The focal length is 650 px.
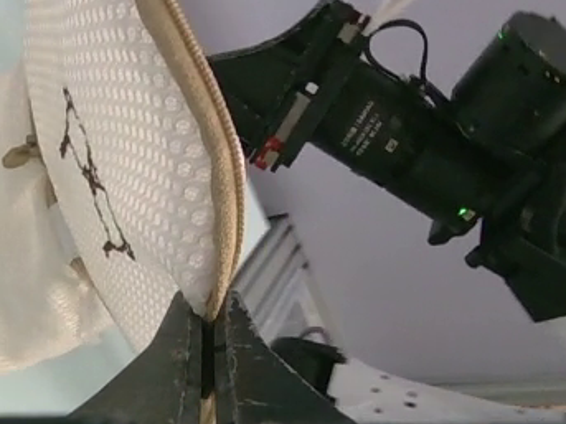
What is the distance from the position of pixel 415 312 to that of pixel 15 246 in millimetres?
658

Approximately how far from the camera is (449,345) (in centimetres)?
88.0

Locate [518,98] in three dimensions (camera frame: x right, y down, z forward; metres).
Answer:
(0.113, -0.055, 0.325)

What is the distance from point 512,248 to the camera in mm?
358

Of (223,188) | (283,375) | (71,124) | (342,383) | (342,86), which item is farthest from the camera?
(342,383)

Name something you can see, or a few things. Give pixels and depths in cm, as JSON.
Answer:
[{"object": "dark bra drawing", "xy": [89, 174], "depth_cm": 18.3}]

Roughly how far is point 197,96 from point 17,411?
40.9cm

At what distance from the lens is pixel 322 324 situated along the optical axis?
0.898 meters

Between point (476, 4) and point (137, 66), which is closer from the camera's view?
point (137, 66)

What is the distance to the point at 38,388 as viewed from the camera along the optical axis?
46.7 centimetres

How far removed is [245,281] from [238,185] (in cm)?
63.9

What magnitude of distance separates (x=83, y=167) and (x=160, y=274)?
0.193 feet

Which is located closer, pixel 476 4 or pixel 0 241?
pixel 0 241

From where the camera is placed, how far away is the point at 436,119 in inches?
14.26

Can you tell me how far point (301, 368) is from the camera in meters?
0.555

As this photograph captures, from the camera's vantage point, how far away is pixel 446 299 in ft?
2.779

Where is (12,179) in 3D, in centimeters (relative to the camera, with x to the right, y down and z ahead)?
(-12.7, -1.6, 29.3)

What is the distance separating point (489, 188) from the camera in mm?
365
